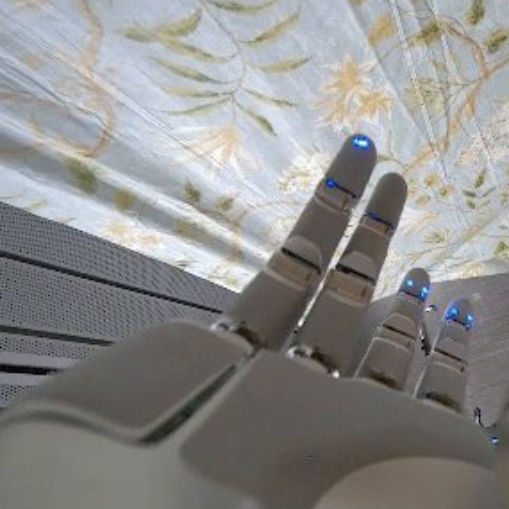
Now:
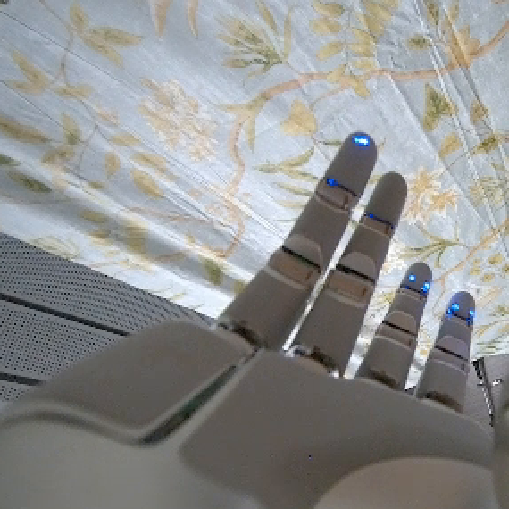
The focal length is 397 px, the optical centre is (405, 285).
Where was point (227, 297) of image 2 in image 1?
[107, 209]
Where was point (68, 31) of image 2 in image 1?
out of view
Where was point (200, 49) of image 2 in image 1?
out of view
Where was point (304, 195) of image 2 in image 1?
[195, 79]
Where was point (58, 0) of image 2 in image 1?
out of view
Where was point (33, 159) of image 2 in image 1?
out of view
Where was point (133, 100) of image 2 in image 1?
out of view
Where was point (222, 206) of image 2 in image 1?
[77, 83]
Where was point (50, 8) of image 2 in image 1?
out of view
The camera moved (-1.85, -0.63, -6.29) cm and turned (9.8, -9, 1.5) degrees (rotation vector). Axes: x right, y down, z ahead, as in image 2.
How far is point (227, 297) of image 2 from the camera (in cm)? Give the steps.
Same point in image 1: (107, 209)
Lens distortion: small, but non-square pixels can throw off triangulation
Depth ≈ 68.7 cm
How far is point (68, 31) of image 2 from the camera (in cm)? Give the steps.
Same point in image 1: out of view, so can't triangulate
Depth ≈ 35.8 cm
